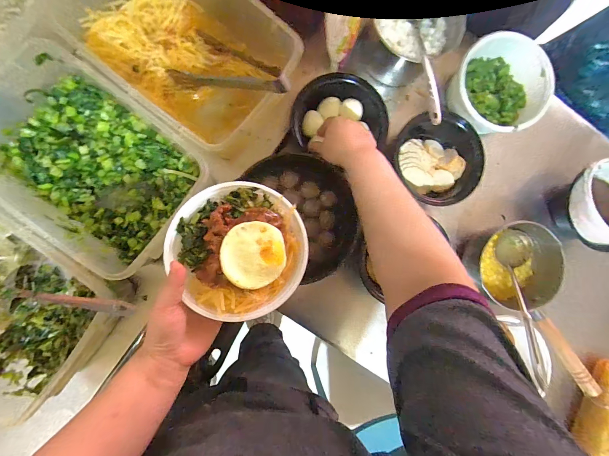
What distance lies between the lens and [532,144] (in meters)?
0.684

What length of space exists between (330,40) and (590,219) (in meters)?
0.552

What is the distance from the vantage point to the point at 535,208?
0.628m

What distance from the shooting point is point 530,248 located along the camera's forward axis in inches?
21.85

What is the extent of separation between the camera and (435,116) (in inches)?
17.19

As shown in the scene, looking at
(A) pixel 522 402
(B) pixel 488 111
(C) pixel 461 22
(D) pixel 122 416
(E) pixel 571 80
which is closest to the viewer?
(A) pixel 522 402

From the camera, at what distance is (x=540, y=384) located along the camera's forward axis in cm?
45.0

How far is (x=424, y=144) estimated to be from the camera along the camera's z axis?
21.79 inches

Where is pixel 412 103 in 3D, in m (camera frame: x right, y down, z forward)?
(0.223, -0.257, 0.593)

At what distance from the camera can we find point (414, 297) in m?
0.301

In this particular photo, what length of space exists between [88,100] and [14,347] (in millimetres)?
385

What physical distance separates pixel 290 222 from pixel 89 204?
0.333 metres

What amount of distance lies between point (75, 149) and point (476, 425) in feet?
1.871

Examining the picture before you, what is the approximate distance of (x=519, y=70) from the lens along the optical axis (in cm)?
56.7

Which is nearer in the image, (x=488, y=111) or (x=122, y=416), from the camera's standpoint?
(x=122, y=416)

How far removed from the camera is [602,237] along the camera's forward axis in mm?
501

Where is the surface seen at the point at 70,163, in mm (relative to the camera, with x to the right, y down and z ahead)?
(-351, -98, 433)

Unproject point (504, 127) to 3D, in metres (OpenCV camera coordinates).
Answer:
(0.362, -0.182, 0.521)

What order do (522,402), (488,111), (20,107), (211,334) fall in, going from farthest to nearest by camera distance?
(488,111), (20,107), (211,334), (522,402)

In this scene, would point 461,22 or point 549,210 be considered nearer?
point 461,22

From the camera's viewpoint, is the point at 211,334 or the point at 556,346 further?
the point at 556,346

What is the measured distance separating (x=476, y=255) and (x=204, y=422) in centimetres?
49.7

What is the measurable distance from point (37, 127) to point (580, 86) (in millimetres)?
1297
